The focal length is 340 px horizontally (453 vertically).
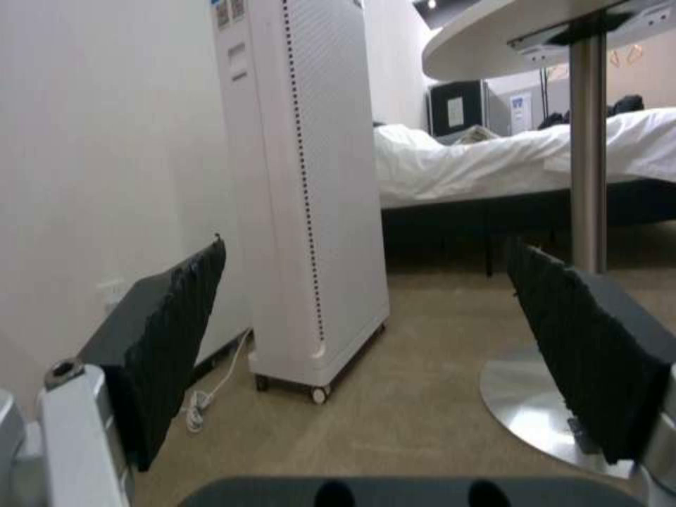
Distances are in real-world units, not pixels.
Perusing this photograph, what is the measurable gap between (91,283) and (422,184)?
1.54 meters

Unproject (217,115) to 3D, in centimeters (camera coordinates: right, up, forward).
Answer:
(-52.4, 44.0, 145.9)

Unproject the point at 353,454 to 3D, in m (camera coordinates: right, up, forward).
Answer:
(0.033, -0.391, 0.878)

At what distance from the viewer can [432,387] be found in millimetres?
1078

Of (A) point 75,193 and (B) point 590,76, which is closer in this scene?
(B) point 590,76

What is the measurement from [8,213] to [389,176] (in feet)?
5.27

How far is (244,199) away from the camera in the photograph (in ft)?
3.54

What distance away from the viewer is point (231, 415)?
1101mm

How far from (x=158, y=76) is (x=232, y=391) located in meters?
0.90

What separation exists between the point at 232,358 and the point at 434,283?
110.3 centimetres

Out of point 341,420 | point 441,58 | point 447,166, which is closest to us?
point 441,58

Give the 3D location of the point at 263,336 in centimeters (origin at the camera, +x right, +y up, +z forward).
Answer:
(-25.4, -20.9, 113.5)

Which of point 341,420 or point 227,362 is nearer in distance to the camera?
point 341,420

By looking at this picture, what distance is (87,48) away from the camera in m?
1.04

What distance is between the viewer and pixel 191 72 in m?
1.35

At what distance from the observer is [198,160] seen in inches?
54.04

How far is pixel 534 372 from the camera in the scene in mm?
1060

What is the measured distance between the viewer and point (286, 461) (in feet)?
2.90

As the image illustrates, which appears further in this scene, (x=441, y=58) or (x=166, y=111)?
(x=166, y=111)

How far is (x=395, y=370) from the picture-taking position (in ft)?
3.93

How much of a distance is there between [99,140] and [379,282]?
1.04m

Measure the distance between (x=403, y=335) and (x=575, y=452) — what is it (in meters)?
0.70

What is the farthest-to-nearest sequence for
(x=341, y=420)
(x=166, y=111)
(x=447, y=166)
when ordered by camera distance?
(x=447, y=166) → (x=166, y=111) → (x=341, y=420)
